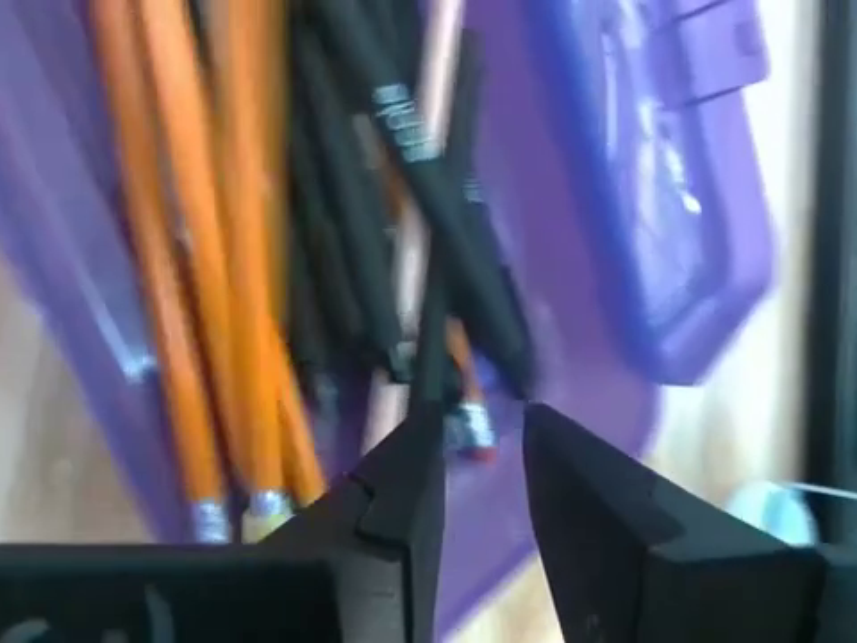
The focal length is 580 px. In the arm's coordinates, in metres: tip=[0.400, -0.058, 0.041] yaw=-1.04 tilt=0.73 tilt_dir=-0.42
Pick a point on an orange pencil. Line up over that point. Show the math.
Orange pencil: pixel (140, 125)
Spot straight below the gripper: (361, 403)
Error right in the picture ≈ -0.052 m
Error up in the picture ≈ 0.060 m
Picture right, in the arm's axes = (cos(yaw), sin(yaw)) = (cos(-1.04), sin(-1.04)) = (0.506, -0.862)
Picture up, in the arm's axes = (-sin(yaw), cos(yaw)) = (0.862, 0.506)
Move = error right · picture right + error up · picture up = -0.052 · (0.506, -0.862) + 0.060 · (0.862, 0.506) = (0.025, 0.075) m
New position = tip + move = (0.400, -0.058) + (0.025, 0.075) = (0.425, 0.017) m
Distance to move = √(0.025² + 0.075²) = 0.079 m
Lined up before the move (within 0.02 m)? 0.079 ≥ 0.02, so no
